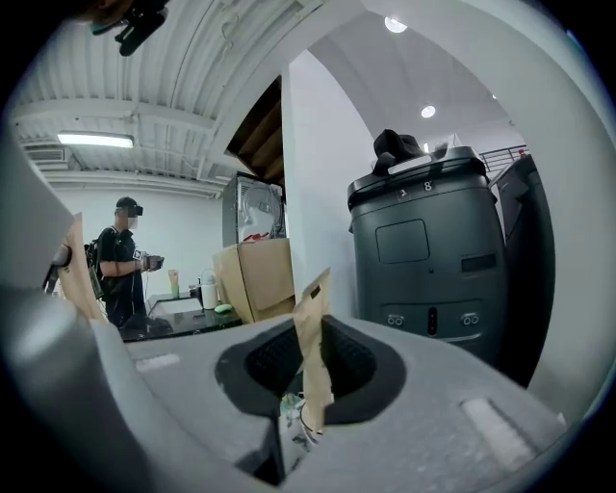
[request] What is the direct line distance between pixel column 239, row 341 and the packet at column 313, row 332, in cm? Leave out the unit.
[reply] 5.2
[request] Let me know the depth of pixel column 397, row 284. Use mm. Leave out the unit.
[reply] 419
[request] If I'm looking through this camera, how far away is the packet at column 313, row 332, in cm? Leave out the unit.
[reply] 9.3
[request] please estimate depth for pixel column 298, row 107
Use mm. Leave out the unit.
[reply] 723
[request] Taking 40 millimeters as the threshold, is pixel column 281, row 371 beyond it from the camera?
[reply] Yes
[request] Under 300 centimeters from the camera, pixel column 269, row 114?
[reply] Yes
